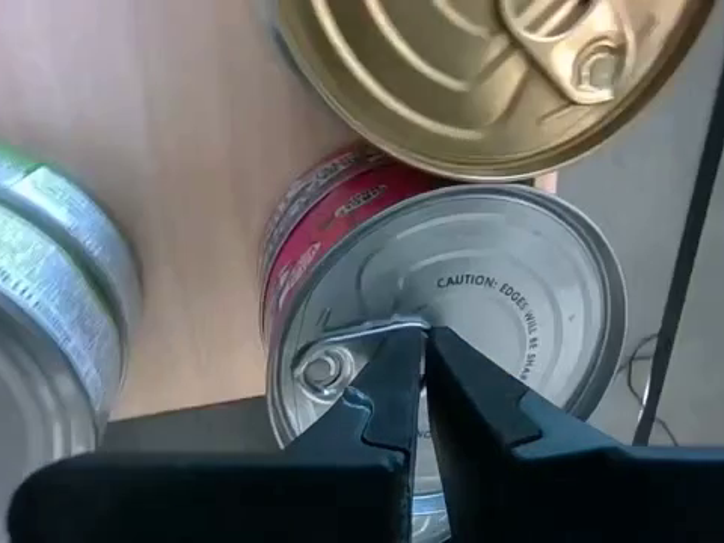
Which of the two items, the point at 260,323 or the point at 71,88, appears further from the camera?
the point at 260,323

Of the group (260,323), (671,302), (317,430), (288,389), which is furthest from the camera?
(671,302)

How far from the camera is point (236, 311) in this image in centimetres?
15.4

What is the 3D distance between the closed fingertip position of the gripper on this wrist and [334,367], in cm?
2.2

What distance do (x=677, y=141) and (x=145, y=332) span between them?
1.379m

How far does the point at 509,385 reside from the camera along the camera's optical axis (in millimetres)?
74

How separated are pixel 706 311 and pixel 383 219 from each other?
1699mm

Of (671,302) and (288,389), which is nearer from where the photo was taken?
(288,389)

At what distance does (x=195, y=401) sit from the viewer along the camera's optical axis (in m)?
0.164

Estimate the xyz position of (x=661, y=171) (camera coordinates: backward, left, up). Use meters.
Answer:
(-1.201, -0.760, 0.254)

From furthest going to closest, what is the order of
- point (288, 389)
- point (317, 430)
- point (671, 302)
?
point (671, 302) → point (288, 389) → point (317, 430)

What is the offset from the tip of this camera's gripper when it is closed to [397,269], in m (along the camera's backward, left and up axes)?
(-0.004, 0.007, 0.019)

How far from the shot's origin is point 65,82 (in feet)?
0.392

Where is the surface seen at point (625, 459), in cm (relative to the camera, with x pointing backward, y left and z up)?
(-3.5, -1.9, -1.4)

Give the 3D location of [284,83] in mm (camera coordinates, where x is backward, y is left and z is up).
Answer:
(-131, 20, 50)

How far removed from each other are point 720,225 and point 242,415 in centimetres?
156.2

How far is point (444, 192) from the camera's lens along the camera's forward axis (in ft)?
0.359

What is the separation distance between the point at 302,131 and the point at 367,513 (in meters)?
0.118

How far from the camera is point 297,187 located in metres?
0.138

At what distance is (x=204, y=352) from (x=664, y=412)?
6.003 ft

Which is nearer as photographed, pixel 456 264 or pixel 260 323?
pixel 456 264

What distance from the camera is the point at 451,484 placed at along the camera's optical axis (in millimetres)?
82

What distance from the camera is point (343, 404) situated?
0.070m

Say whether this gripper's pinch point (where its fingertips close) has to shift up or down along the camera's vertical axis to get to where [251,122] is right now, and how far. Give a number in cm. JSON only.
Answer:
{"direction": "up", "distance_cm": 5.9}

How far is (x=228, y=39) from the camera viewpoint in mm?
124

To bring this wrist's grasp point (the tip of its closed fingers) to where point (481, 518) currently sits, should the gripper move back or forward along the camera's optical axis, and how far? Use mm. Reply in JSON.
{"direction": "back", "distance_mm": 42}

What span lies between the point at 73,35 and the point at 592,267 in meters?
0.133
